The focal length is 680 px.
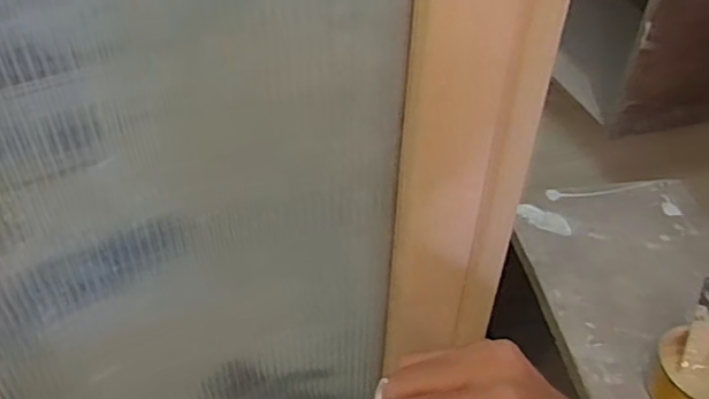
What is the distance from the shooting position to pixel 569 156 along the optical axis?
151.2 cm

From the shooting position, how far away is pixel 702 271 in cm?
72.2

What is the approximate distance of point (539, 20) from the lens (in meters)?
0.355

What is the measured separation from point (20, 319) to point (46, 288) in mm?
61

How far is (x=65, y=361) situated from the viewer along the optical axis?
1.039 metres

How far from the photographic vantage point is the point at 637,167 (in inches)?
58.48

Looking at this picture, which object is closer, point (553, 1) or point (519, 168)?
point (553, 1)

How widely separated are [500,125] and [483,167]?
0.033 metres

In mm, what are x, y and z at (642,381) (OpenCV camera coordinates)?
(274, 173, 635)

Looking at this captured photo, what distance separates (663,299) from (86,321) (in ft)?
2.718

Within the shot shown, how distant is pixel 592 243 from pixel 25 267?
32.84 inches

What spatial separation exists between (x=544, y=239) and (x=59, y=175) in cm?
75.6

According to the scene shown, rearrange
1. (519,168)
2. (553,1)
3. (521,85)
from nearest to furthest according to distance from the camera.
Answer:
(553,1) → (521,85) → (519,168)

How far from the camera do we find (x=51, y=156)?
105.8 centimetres

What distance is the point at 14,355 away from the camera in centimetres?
103.3

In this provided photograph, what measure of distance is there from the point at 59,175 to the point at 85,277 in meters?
0.169

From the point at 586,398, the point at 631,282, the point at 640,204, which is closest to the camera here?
the point at 586,398

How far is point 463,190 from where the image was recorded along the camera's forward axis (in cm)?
44.1

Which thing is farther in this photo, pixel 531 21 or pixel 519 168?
pixel 519 168

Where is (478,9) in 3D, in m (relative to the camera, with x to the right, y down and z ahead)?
(0.063, -0.097, 0.351)

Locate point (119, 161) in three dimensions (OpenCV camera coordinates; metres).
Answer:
(-0.402, -0.064, 1.163)

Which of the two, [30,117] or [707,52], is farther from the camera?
[707,52]

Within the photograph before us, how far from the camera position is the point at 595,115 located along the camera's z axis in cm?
141.2
